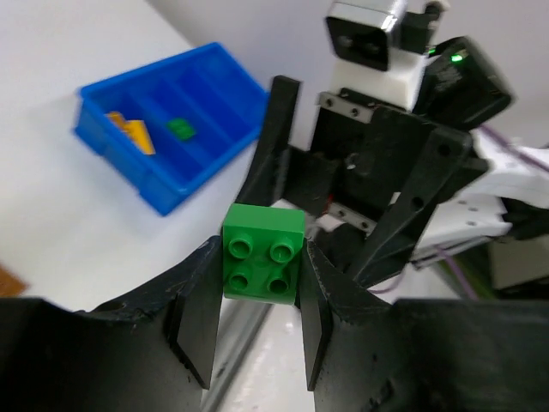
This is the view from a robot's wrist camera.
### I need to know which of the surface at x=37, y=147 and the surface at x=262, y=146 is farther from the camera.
the surface at x=37, y=147

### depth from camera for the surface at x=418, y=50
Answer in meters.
0.200 m

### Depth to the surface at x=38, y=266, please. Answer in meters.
0.392 m

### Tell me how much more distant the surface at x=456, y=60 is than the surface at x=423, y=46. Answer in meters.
0.046 m

